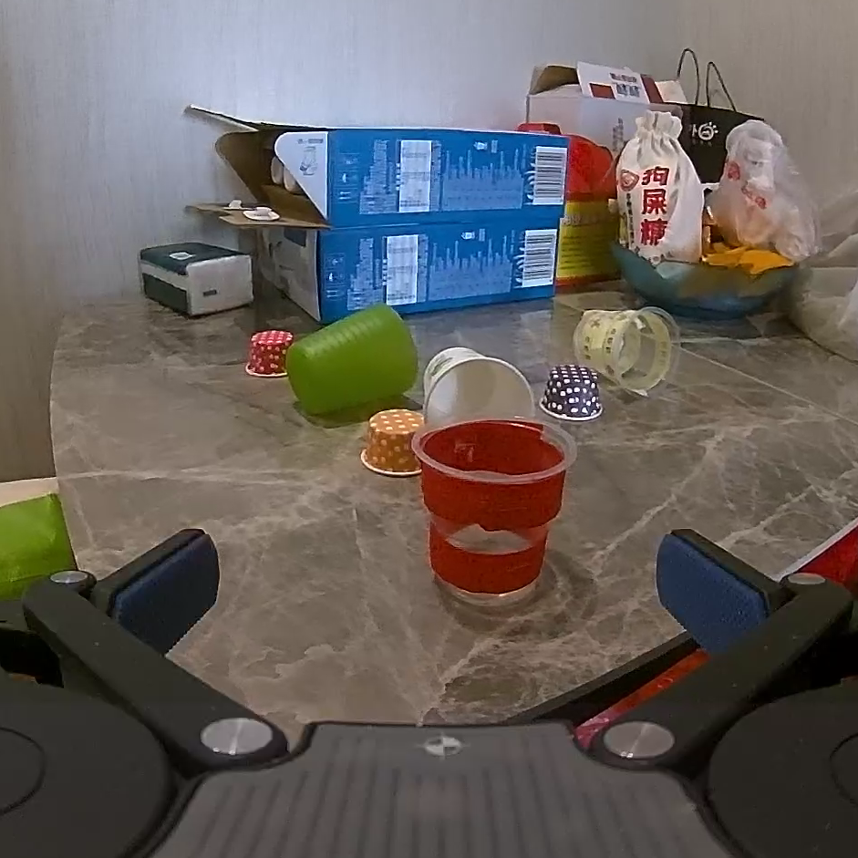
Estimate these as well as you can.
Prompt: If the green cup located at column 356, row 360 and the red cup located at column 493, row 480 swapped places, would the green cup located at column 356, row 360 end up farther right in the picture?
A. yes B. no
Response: A.

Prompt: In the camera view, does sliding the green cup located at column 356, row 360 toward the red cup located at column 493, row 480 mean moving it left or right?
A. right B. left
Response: A.

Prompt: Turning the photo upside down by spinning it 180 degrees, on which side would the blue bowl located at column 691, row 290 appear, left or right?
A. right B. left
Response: B.

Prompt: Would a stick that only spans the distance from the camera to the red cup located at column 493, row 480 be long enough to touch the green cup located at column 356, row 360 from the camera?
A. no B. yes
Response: A.

